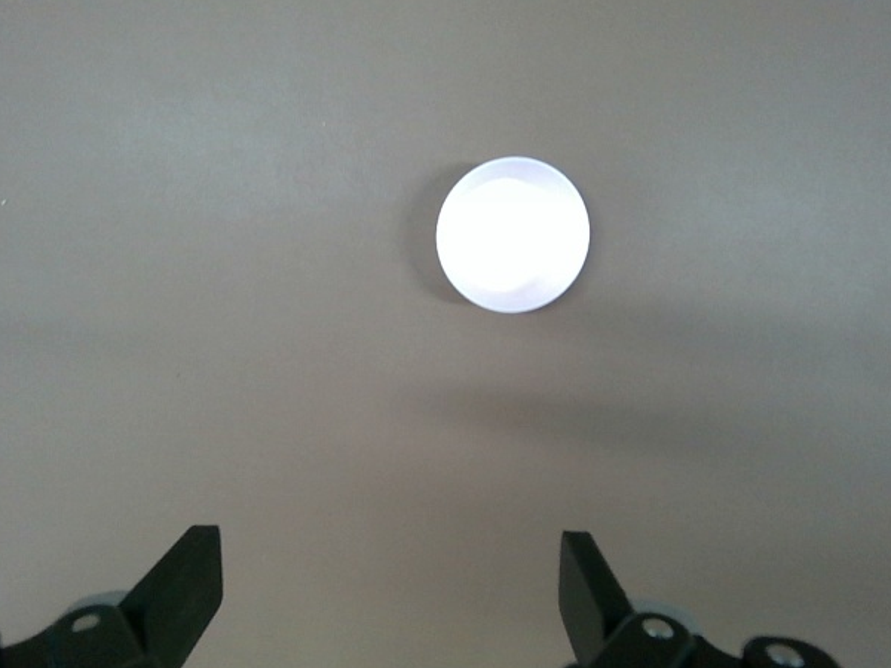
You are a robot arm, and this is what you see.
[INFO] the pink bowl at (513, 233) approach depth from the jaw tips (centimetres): 32.3
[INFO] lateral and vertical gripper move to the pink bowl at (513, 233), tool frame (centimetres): 8.0 to the right, 12.7 up
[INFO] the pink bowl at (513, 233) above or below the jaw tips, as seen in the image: above
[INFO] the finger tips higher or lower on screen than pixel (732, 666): higher
